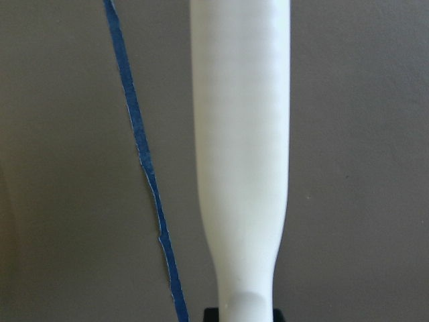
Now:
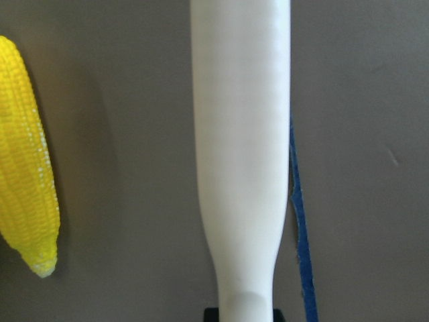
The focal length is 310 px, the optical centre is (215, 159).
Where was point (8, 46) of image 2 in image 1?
out of view
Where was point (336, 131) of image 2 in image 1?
[193, 176]
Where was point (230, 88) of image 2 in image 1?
moved
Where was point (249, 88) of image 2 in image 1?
moved
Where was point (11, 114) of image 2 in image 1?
out of view
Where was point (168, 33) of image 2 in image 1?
[43, 96]
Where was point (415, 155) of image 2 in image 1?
hidden
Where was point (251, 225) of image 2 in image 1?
moved
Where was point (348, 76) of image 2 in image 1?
hidden
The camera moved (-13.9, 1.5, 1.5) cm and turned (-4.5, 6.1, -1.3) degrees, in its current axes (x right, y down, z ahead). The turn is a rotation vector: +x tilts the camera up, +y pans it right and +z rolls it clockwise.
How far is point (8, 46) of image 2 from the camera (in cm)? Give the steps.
In image 1: out of view, so can't triangulate
Depth ≈ 21.6 cm
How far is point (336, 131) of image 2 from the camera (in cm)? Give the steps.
In image 1: (193, 176)
Lens distortion: small
Without the rotation = (193, 176) rotated by (4.5, -6.1, 1.3) degrees = (159, 151)
Parallax in x = 159 - 336 = -177 px
Pixels from centre = 159 - 215 = -56 px
Depth = (focal length × move right - pixels from centre × move ahead) / parallax = (310 × (-13.9) - (-56) × 1.5) / (-177) = (-4309 - (-84)) / (-177) = -4225 / (-177) = 23.9 cm
